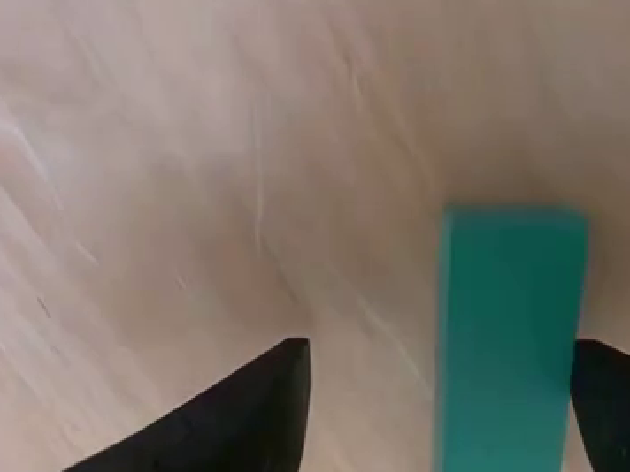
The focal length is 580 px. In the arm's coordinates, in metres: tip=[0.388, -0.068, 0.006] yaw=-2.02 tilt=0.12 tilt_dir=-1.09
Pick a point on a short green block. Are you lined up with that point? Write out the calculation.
Short green block: pixel (514, 248)
Spot straight below the gripper: (443, 374)
Gap right in the image ≈ 0.012 m
Gap up in the image ≈ 0.025 m
Image right, in the arm's axes = (cos(yaw), sin(yaw)) = (cos(-2.02), sin(-2.02)) = (-0.434, -0.901)
Image up, in the arm's axes = (-sin(yaw), cos(yaw)) = (0.901, -0.434)
Move = gap right × image right + gap up × image up = 0.012 × (-0.434, -0.901) + 0.025 × (0.901, -0.434) = (0.017, -0.022) m
Goal = tip + move = (0.388, -0.068) + (0.017, -0.022) = (0.405, -0.090) m
Length of the move = √(0.017² + (-0.022)²) = 0.028 m
Lined up (within 0.02 m)? 0.028 ≥ 0.02, so no
